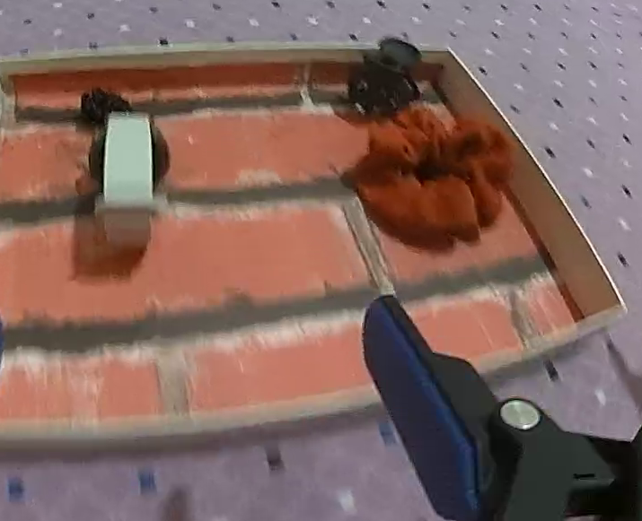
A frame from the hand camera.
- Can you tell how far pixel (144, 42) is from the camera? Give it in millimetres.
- I'd say 373 mm.
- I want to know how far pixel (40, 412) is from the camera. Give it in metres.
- Depth: 0.210 m.
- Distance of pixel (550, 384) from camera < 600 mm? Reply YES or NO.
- YES
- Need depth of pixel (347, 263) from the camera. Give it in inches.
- It's roughly 11.7 in from the lens.
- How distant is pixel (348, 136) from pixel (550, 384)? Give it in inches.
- About 7.9 in.
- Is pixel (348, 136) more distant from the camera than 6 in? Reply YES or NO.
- YES
